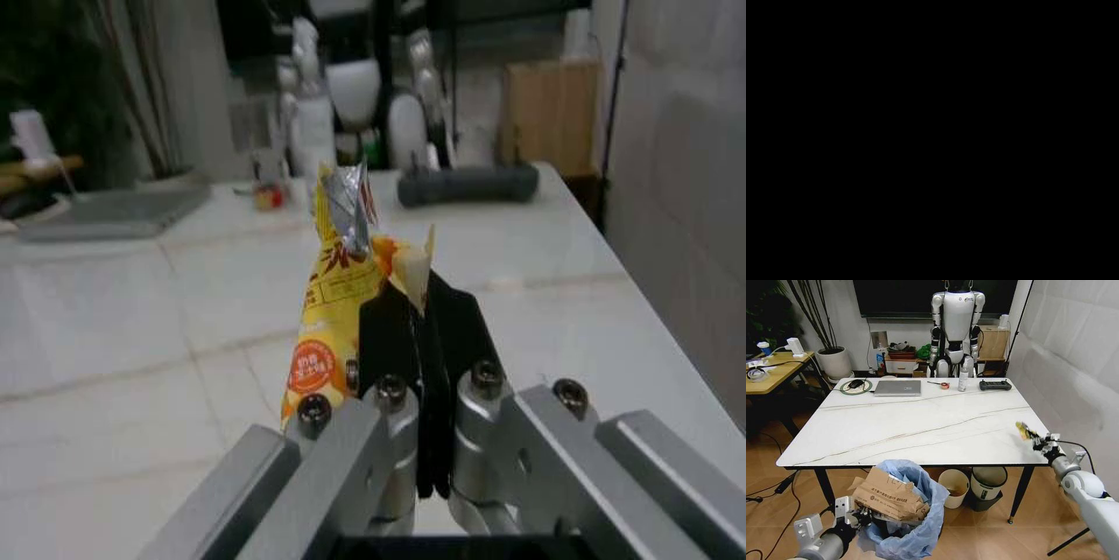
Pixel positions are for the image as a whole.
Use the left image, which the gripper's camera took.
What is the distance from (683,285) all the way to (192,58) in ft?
8.962

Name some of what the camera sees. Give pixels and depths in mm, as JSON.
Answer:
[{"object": "yellow wrapper", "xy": [332, 309], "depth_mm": 130}, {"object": "table", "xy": [140, 327], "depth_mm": 417}]

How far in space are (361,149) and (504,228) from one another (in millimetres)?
509

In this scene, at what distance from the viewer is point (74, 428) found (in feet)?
1.004

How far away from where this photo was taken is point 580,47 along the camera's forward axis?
1.759 meters

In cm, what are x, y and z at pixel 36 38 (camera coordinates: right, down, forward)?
(-187.9, -101.3, 210.8)

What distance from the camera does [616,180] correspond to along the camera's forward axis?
1.682 meters

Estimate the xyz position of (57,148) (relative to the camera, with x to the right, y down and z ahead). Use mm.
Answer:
(-1883, -587, 2246)

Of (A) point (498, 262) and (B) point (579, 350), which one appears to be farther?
(A) point (498, 262)

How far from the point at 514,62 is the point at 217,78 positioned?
1830 mm

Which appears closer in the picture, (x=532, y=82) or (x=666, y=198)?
(x=666, y=198)

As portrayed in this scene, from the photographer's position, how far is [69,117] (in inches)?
88.95

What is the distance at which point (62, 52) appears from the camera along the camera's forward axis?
2.231 m

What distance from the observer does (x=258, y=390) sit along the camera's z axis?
31.7 cm

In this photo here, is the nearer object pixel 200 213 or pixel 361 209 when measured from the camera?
pixel 361 209

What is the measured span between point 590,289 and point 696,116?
1112 millimetres

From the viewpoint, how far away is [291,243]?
1.814 feet

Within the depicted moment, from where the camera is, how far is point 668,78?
1259 mm
